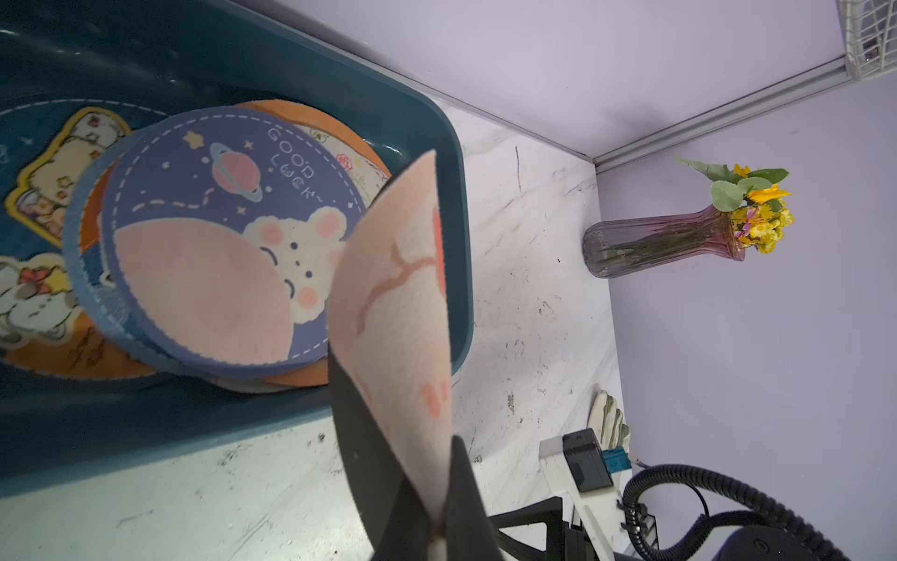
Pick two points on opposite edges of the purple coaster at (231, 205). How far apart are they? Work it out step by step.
True size ≈ 16.7 cm
Edge pixels: (190, 364), (258, 112)
Size in the image = √((258 − 190)² + (364 − 112)²) = 261 px
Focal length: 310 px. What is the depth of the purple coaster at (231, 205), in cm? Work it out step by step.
Depth = focal length × true size ÷ size in the image = 310 × 16.7 ÷ 261 = 19.8 cm
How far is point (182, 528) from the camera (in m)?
0.21
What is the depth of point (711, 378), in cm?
56.3
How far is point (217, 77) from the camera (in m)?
0.23
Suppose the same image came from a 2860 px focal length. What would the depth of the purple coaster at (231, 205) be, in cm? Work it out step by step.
Depth = focal length × true size ÷ size in the image = 2860 × 16.7 ÷ 261 = 183.0 cm
